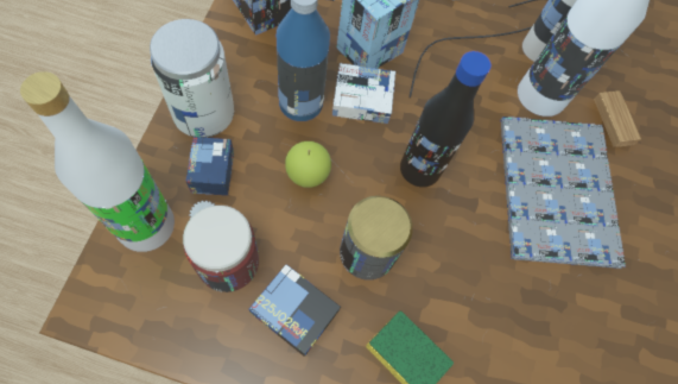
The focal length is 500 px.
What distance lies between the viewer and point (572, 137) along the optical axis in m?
0.757

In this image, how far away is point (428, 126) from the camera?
23.31 inches

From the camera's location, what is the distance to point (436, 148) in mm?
613

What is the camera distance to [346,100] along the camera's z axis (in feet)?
2.382

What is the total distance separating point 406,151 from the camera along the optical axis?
681 millimetres

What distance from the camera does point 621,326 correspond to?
0.656 m

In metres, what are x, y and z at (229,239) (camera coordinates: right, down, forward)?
(-0.120, 0.052, 0.546)

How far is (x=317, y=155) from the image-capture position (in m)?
0.655

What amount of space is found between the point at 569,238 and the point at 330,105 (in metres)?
0.380

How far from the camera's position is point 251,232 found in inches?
22.43

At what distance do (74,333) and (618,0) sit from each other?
74.4 cm

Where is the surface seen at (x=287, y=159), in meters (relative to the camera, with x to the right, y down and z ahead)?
(-0.068, -0.042, 0.663)

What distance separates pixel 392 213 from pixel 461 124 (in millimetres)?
126

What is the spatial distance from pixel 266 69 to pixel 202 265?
0.359 m
